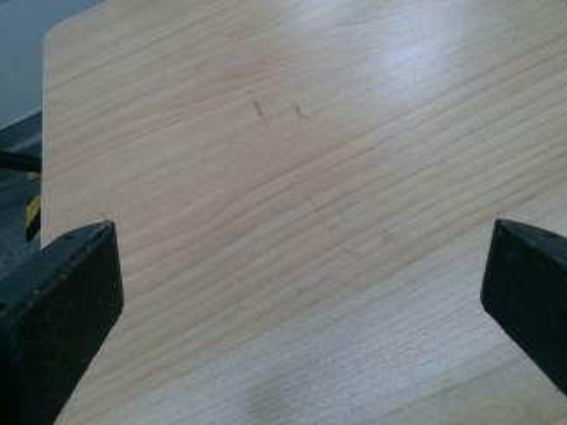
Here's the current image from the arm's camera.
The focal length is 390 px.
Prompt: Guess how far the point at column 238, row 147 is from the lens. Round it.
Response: The range from the camera to the point at column 238, row 147 is 0.23m.

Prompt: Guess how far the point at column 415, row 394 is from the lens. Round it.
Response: The range from the camera to the point at column 415, row 394 is 0.14m.

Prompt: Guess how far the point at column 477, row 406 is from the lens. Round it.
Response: The range from the camera to the point at column 477, row 406 is 0.13m.

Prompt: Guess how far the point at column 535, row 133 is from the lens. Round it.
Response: The range from the camera to the point at column 535, row 133 is 0.19m.

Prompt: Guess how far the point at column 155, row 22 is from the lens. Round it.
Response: The range from the camera to the point at column 155, row 22 is 0.34m.

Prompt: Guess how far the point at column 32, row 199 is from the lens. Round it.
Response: The range from the camera to the point at column 32, row 199 is 1.17m.

